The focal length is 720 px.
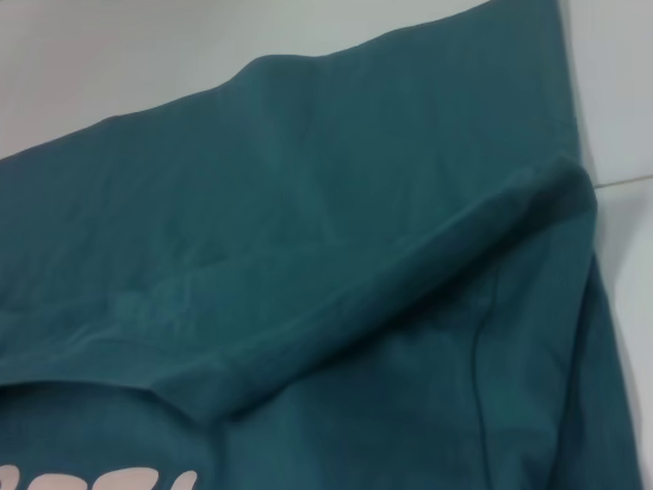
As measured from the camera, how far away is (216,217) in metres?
0.45

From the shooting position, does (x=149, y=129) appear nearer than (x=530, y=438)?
No

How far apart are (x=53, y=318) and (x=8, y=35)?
58.8cm

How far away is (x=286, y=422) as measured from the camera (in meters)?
0.31

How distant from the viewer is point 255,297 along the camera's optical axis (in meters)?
0.38

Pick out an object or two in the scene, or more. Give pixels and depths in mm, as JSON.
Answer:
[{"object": "shirt", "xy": [324, 261], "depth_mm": 375}]

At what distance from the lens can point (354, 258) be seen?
367mm

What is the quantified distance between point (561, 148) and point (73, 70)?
1.742 feet

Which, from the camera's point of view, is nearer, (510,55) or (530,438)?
(530,438)

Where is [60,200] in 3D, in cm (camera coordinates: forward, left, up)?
(54.7, 19.7, 3.3)

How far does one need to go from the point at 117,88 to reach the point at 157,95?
0.210 feet

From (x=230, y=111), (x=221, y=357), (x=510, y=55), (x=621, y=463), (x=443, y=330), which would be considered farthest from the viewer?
(x=230, y=111)

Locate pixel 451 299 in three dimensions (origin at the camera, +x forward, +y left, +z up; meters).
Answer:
(0.318, -0.055, -0.024)

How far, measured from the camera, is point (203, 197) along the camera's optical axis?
1.534ft

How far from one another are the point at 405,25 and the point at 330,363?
288mm

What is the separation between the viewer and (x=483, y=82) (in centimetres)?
42.4

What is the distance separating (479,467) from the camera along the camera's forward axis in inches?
10.13

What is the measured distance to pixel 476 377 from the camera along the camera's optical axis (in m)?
0.28
